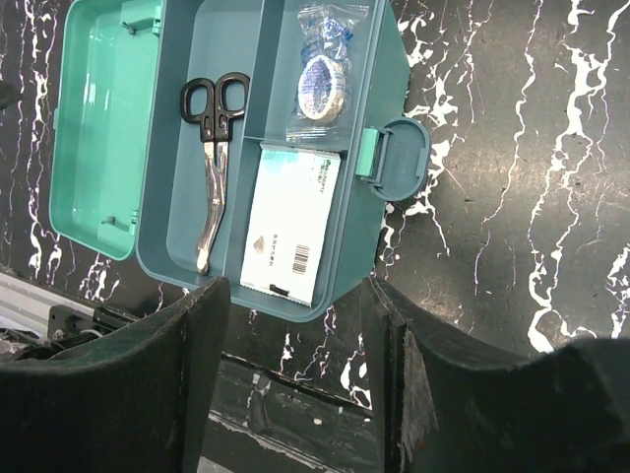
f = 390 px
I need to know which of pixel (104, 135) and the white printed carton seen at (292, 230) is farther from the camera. pixel (104, 135)
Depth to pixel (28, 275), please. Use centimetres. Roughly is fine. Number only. 53
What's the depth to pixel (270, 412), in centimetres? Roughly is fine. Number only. 40
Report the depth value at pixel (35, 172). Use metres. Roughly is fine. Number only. 0.51
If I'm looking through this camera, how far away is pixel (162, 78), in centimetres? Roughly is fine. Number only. 27
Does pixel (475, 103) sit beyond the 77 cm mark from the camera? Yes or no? no
